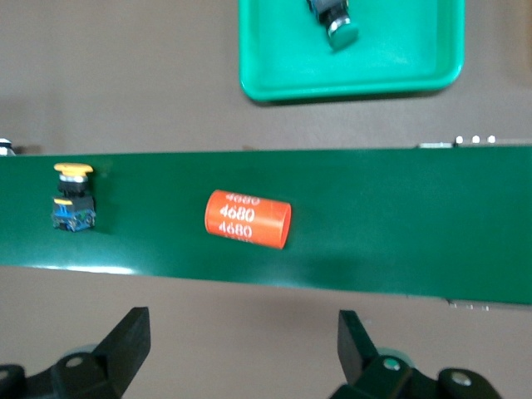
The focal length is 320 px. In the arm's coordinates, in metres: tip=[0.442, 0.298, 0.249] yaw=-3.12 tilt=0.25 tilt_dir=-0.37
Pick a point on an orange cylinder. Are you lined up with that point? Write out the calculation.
Orange cylinder: at (237, 216)
Spot straight below the gripper: (295, 252)
Error right in the image ≈ -0.053 m
Error up in the image ≈ 0.041 m
Image right, in the arm's axes = (cos(yaw), sin(yaw)) = (cos(-3.12), sin(-3.12)) = (-1.000, -0.022)
Image up, in the arm's axes = (-sin(yaw), cos(yaw)) = (0.022, -1.000)
Move = error right * image right + error up * image up = -0.053 * (-1.000, -0.022) + 0.041 * (0.022, -1.000) = (0.054, -0.040) m
Target = tip + move = (0.442, 0.298) + (0.054, -0.040) = (0.496, 0.258) m
Distance to move = sqrt(0.054^2 + (-0.040)^2) = 0.067 m
Lined up (within 0.02 m)? 0.067 >= 0.02, so no
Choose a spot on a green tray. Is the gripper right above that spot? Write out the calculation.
Green tray: at (409, 47)
Spot straight below the gripper: (295, 252)
Error right in the image ≈ 0.128 m
Error up in the image ≈ 0.233 m
Image right, in the arm's axes = (cos(yaw), sin(yaw)) = (cos(-3.12), sin(-3.12)) = (-1.000, -0.022)
Image up, in the arm's axes = (-sin(yaw), cos(yaw)) = (0.022, -1.000)
Move = error right * image right + error up * image up = 0.128 * (-1.000, -0.022) + 0.233 * (0.022, -1.000) = (-0.123, -0.236) m
Target = tip + move = (0.442, 0.298) + (-0.123, -0.236) = (0.319, 0.062) m
Distance to move = sqrt((-0.123)^2 + (-0.236)^2) = 0.266 m
Lined up (within 0.02 m)? 0.266 >= 0.02, so no
